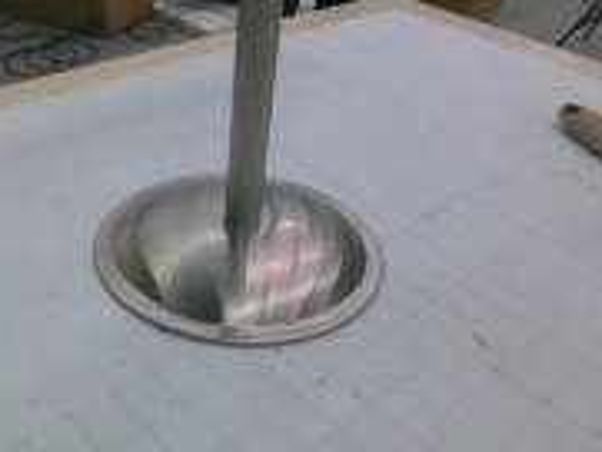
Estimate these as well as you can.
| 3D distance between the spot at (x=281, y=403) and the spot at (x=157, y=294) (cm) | 8 |
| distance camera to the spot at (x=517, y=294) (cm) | 38 |
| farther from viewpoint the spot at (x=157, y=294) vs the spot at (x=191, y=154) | spot at (x=191, y=154) |
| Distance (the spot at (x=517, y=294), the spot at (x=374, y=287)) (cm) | 8 |
